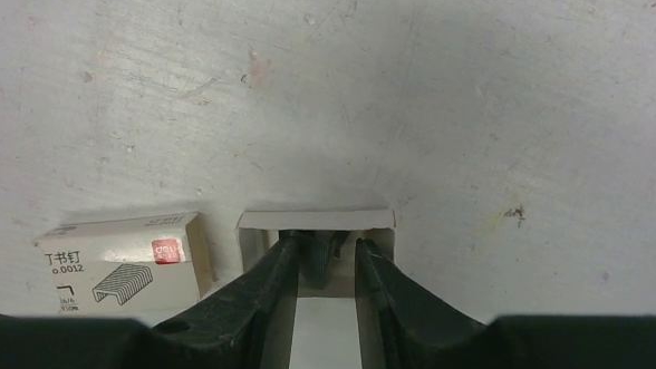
[request] Is the red logo within a radius of 11 centimetres around the gripper fingertips? (yes/no)
[reply] Yes
[request] does the small white staple box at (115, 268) fall within 13 centimetres of gripper tips
(yes/no)
[reply] Yes
